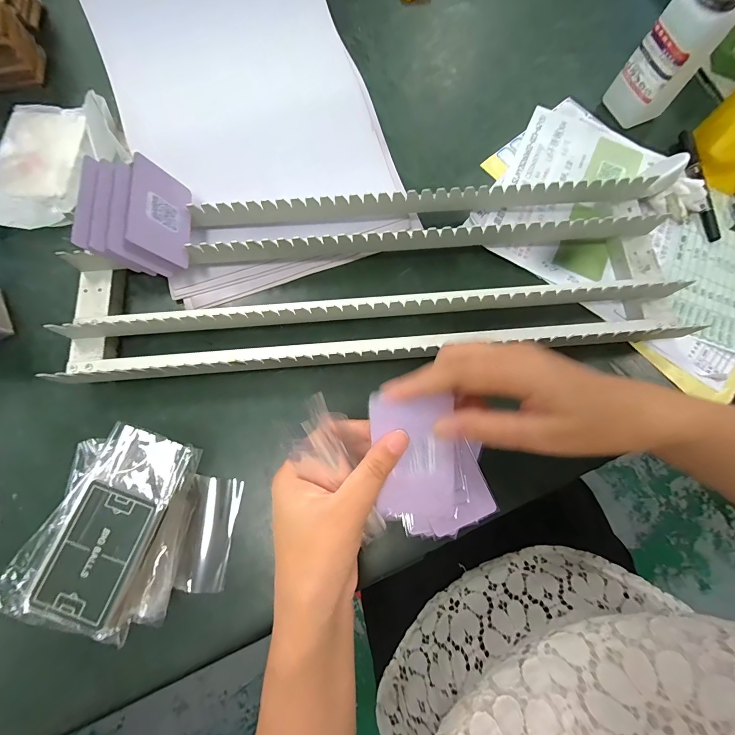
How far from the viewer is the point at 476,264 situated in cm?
35.7

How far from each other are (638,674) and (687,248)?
388 millimetres

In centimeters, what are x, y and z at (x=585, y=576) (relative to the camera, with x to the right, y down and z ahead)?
(22.2, 21.2, 34.9)

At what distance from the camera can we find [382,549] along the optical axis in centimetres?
28.9

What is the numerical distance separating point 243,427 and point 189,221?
19.9 cm

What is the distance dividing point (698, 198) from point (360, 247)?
349mm

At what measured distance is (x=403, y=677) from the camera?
13.84 inches

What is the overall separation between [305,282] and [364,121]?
19.2 centimetres

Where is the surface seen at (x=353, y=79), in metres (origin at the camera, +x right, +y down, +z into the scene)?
(-0.016, -0.315, 0.375)

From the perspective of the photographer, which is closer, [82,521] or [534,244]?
[82,521]

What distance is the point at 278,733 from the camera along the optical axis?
7.68 inches

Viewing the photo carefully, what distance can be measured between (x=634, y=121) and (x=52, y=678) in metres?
0.764

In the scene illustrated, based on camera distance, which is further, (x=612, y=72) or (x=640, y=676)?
(x=612, y=72)

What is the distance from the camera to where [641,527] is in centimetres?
98.5

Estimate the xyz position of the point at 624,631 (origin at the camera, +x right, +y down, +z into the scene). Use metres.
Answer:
(0.166, 0.170, 0.222)

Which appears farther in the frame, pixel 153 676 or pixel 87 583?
pixel 153 676

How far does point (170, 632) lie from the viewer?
27.1 centimetres

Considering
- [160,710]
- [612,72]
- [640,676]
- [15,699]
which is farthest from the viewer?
[160,710]

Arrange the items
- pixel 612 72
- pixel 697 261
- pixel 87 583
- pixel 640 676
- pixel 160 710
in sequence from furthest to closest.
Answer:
1. pixel 160 710
2. pixel 612 72
3. pixel 697 261
4. pixel 87 583
5. pixel 640 676

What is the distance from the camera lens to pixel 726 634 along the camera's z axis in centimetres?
19.8

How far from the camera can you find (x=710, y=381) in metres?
0.326

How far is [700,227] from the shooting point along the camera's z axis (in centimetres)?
36.5

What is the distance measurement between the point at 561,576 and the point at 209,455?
0.368m
